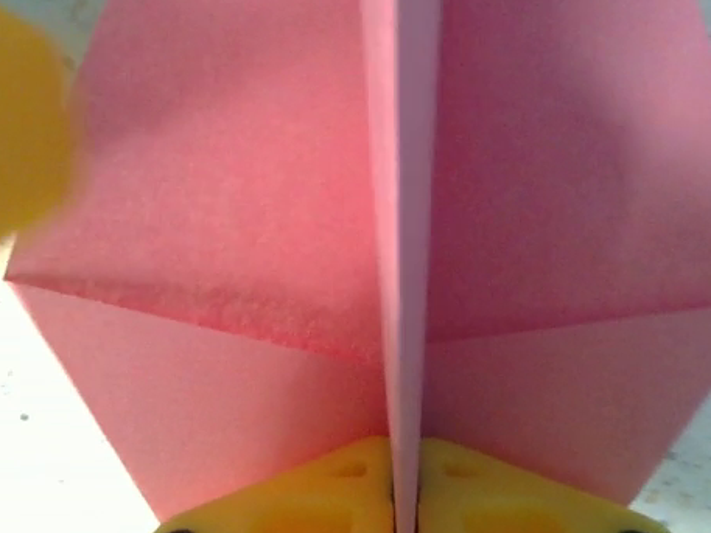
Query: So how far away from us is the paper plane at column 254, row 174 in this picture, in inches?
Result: The estimated depth of the paper plane at column 254, row 174 from the camera is 3.3 in.
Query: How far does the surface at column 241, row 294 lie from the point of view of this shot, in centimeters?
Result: From the viewpoint of this photo, the surface at column 241, row 294 is 8.7 cm away.
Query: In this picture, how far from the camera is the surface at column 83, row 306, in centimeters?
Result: The range from the camera to the surface at column 83, row 306 is 9.1 cm.
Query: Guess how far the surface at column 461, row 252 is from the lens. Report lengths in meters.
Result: The camera sees the surface at column 461, row 252 at a depth of 0.080 m.
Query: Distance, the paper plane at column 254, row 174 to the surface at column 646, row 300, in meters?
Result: From the paper plane at column 254, row 174 to the surface at column 646, row 300 it is 0.056 m.
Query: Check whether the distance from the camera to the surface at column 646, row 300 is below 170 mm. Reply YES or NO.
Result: YES.
